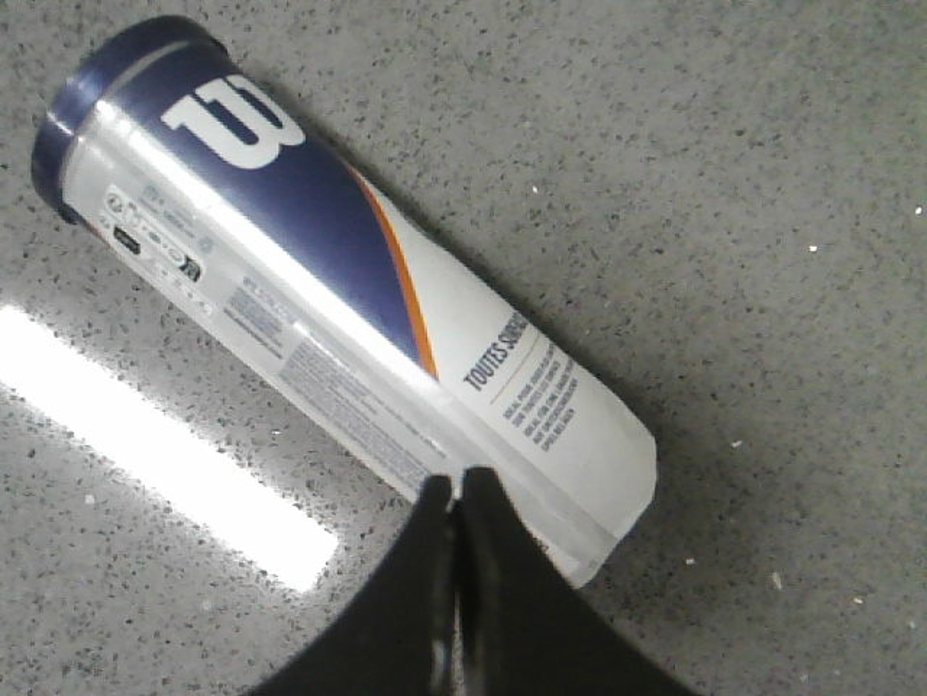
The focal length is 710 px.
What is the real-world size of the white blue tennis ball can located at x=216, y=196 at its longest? Maybe 21.2 cm.
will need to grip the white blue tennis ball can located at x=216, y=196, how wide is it I'd say 7.0 cm.
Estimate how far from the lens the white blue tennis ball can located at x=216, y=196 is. 20.9 cm.
